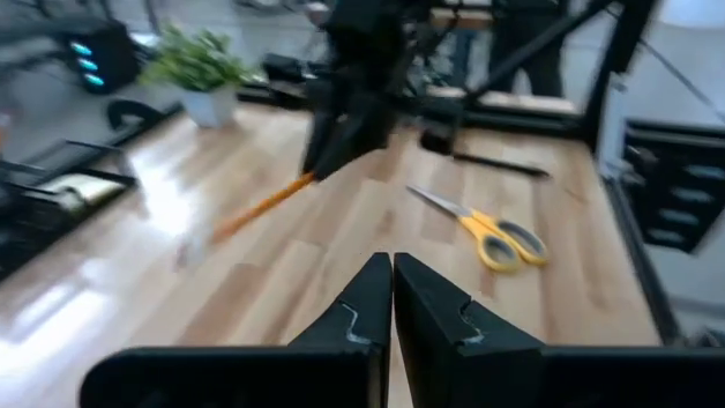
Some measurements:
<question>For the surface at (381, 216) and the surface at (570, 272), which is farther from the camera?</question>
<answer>The surface at (381, 216).</answer>
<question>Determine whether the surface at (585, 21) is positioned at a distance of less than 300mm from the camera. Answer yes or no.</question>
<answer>No.</answer>
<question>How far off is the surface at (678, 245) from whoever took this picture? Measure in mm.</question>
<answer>Around 652mm.</answer>
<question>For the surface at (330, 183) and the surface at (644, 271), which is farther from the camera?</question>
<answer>The surface at (330, 183).</answer>
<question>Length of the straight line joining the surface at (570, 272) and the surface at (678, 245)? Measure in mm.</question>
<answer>Around 427mm.</answer>
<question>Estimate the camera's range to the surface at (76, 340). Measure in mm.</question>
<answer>Around 330mm.</answer>
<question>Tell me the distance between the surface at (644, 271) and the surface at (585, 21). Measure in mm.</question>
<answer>Around 356mm.</answer>
